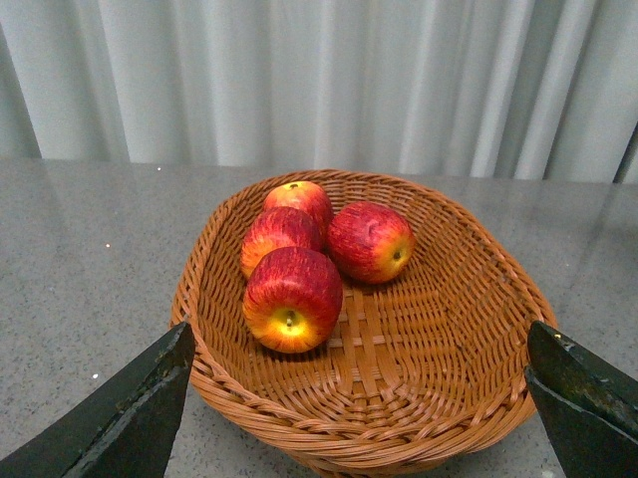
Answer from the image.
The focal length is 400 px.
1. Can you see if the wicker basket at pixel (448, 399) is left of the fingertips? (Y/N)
N
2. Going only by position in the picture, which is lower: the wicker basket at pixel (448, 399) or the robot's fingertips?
The wicker basket at pixel (448, 399).
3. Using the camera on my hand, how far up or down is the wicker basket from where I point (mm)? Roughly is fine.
137 millimetres down.
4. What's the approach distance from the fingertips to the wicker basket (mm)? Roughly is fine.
Approx. 87 millimetres.
